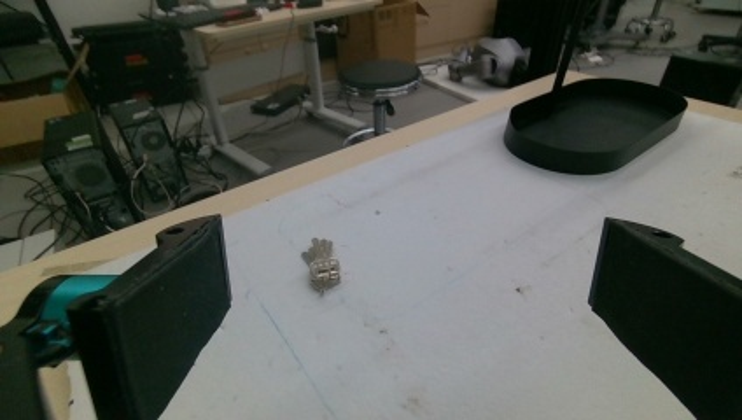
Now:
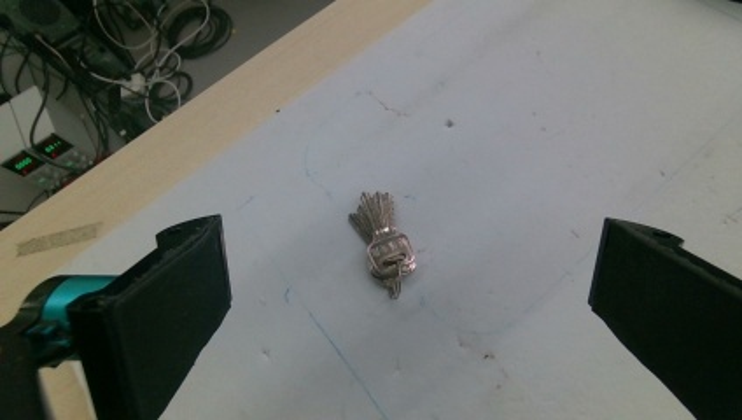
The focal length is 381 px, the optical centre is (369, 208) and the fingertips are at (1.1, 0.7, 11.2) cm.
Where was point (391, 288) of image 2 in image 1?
[322, 291]
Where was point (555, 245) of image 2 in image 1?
[436, 273]
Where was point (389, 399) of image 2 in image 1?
[307, 356]
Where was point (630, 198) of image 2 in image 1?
[485, 252]
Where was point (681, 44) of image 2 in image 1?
[519, 185]
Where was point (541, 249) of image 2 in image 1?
[427, 275]
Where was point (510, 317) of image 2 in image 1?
[401, 310]
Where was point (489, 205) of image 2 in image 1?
[396, 252]
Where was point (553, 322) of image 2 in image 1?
[430, 313]
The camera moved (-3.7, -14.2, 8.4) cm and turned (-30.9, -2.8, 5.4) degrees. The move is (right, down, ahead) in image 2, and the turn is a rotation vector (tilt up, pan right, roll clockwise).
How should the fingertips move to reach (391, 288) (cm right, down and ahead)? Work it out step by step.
Same point in image 1: (322, 291)
Lens distortion: small
Without the rotation = (322, 291) rotated by (30.9, 2.8, -5.4) degrees = (338, 83)
Disparity in y = 83 - 288 = -205 px
Pixels from centre = 83 - 208 = -125 px
Depth = (focal length × move down - pixels from centre × move ahead) / disparity = (381 × (-14.2) - (-125) × 8.4) / (-205) = (-5410.2 - (-1050)) / (-205) = -4360.2 / (-205) = 21.3 cm
Right of the camera = (x - centre x) × depth / focal length = (391 - 369) × 21.3 / 381 = 1.2 cm
Down from the camera = (y - centre y) × depth / focal length = (288 - 208) × 21.3 / 381 = 4.5 cm
Offset = (right, down, depth) - fingertips = (1.2, 4.5, 21.3) - (1.1, 0.7, 11.2) = (0.1, 3.8, 10.1) cm
Is that point where the fingertips would close? no
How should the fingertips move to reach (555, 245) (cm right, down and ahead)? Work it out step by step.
Same point in image 1: (436, 273)
Lens distortion: small
Without the rotation = (436, 273) rotated by (30.9, 2.8, -5.4) degrees = (457, 52)
Disparity in y = 52 - 245 = -193 px
Pixels from centre = 52 - 208 = -156 px
Depth = (focal length × move down - pixels from centre × move ahead) / disparity = (381 × (-14.2) - (-156) × 8.4) / (-193) = (-5410.2 - (-1310.4)) / (-193) = -4099.8 / (-193) = 21.2 cm
Right of the camera = (x - centre x) × depth / focal length = (555 - 369) × 21.2 / 381 = 10.3 cm
Down from the camera = (y - centre y) × depth / focal length = (245 - 208) × 21.2 / 381 = 2.1 cm
Offset = (right, down, depth) - fingertips = (10.3, 2.1, 21.2) - (1.1, 0.7, 11.2) = (9.2, 1.4, 10.0) cm
Is that point where the fingertips would close? no
